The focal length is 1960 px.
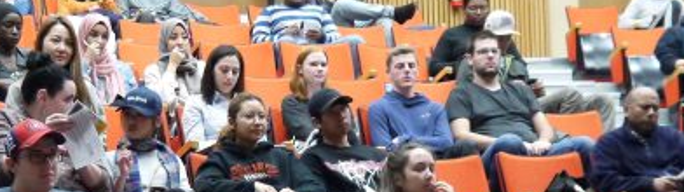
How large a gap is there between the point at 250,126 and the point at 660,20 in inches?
210

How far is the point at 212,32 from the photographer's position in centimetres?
1025

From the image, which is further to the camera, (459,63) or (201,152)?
(459,63)

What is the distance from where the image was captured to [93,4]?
34.9 ft

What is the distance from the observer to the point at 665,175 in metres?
6.93

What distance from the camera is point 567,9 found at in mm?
11771

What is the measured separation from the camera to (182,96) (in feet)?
26.7

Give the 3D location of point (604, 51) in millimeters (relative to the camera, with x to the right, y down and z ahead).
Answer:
(1390, -236, 10405)

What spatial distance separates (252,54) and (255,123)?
3087 millimetres

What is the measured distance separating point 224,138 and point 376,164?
55 cm

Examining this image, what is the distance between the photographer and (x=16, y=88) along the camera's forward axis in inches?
243

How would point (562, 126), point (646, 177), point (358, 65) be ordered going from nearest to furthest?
point (646, 177)
point (562, 126)
point (358, 65)

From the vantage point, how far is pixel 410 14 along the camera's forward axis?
11.1 meters

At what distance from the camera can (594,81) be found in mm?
10326

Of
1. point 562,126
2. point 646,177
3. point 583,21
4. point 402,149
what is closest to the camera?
point 402,149

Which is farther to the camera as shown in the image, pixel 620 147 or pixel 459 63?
pixel 459 63

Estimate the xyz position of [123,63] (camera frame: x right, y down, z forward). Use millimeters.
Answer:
(-918, -135, 8178)

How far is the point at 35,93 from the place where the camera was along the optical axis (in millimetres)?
5912

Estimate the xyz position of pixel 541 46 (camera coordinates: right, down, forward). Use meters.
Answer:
(1.34, -0.33, 13.14)

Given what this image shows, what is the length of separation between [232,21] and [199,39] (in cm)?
161

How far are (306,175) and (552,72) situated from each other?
4571 millimetres

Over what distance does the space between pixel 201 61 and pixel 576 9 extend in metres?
3.57
